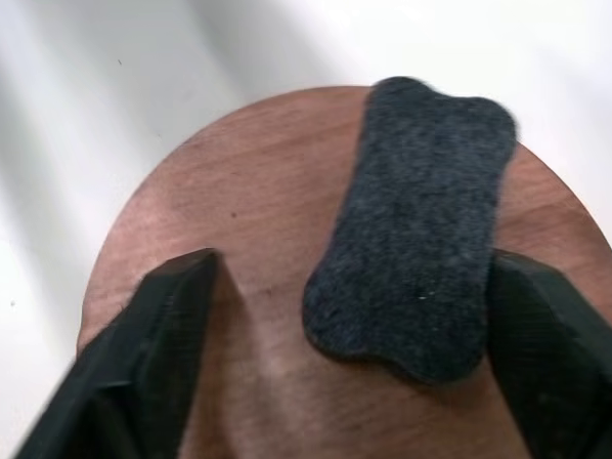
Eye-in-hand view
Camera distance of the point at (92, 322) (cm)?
Its depth is about 10.8 cm.

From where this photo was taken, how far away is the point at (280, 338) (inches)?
Depth: 4.1 in.

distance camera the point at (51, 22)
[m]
Its depth is about 0.154 m.

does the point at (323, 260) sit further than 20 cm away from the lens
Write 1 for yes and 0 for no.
0

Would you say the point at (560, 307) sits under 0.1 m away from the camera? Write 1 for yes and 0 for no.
1

